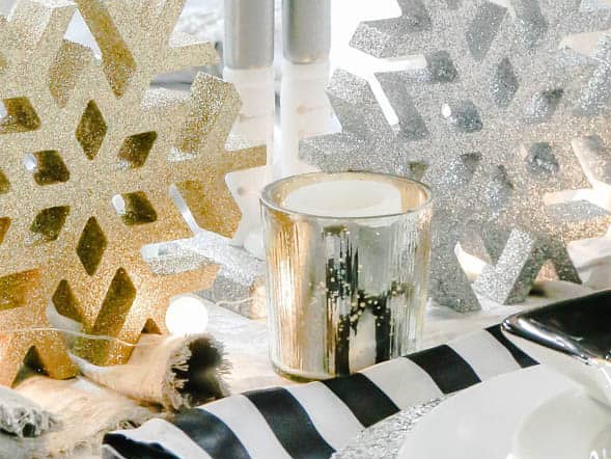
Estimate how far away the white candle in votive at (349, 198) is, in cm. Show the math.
Opposite edges: (283, 199), (402, 198)
Real span: about 5.7 cm
Span in the image = sqrt((402 - 283)^2 + (199 - 198)^2) = 119 px
Focal length: about 3660 px
Distance from the camera = focal length * real span / span in the image = 3660 * 5.7 / 119 = 175.3 cm
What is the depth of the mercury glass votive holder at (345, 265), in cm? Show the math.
Opposite edges: (345, 173), (345, 376)
Real span: about 9.5 cm
Span in the image = 376 - 173 = 203 px
Distance from the camera = focal length * real span / span in the image = 3660 * 9.5 / 203 = 171.3 cm
